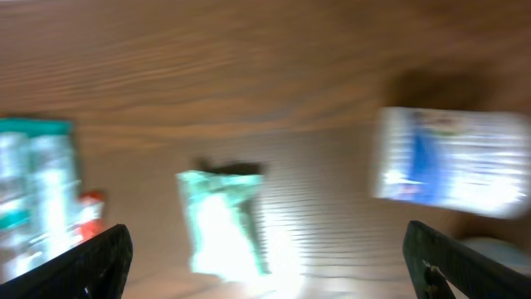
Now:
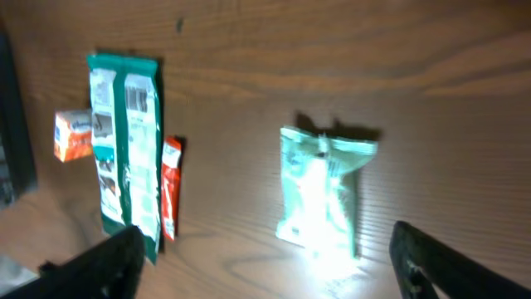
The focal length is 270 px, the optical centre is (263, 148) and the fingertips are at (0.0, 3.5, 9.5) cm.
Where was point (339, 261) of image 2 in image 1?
[252, 280]
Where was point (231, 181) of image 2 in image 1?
[150, 225]
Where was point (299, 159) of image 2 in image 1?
[196, 198]
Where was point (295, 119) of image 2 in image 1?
[194, 162]
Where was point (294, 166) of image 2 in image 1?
[191, 205]
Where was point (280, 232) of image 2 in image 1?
[193, 267]
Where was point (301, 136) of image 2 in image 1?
[197, 178]
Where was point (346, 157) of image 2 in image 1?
[234, 190]
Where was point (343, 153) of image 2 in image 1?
[232, 187]
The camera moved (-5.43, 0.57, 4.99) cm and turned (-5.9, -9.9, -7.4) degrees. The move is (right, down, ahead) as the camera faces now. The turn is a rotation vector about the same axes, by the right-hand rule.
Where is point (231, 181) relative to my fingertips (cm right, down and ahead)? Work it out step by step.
Same point in image 1: (150, 225)
Lens distortion: small
With the camera's turn undone = (150, 225) rotated by (5.9, 9.9, 7.4) degrees = (197, 181)
Parallax in x = 197 - 231 = -34 px
Pixels from centre = 197 - 263 = -66 px
Depth = (focal length * move right - pixels from centre * move ahead) / parallax = (270 * (-5.43) - (-66) * 4.99) / (-34) = (-1466.1 - (-329.34)) / (-34) = -1136.76 / (-34) = 33.4 cm
Right of the camera = (x - centre x) * depth / focal length = (231 - 263) * 33.4 / 270 = -4.0 cm
Down from the camera = (y - centre y) * depth / focal length = (181 - 148) * 33.4 / 270 = 4.1 cm
From the fingertips = (right, down, depth) - fingertips = (-4.0, 4.1, 33.4) - (0.0, 3.5, 9.5) = (-4.0, 0.6, 23.9) cm
Between the fingers? no
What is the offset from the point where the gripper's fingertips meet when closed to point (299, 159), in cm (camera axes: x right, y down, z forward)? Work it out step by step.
Same point in image 1: (196, 198)
Lens distortion: small
With the camera's turn undone = (196, 198) rotated by (5.9, 9.9, 7.4) degrees = (241, 163)
Parallax in x = 241 - 299 = -58 px
Pixels from centre = 241 - 263 = -22 px
Depth = (focal length * move right - pixels from centre * move ahead) / parallax = (270 * (-5.43) - (-22) * 4.99) / (-58) = (-1466.1 - (-109.78)) / (-58) = -1356.32 / (-58) = 23.4 cm
Right of the camera = (x - centre x) * depth / focal length = (299 - 263) * 23.4 / 270 = 3.1 cm
Down from the camera = (y - centre y) * depth / focal length = (159 - 148) * 23.4 / 270 = 1.0 cm
From the fingertips = (right, down, depth) - fingertips = (3.1, 1.0, 23.4) - (0.0, 3.5, 9.5) = (3.1, -2.5, 13.9) cm
Between the fingers? no
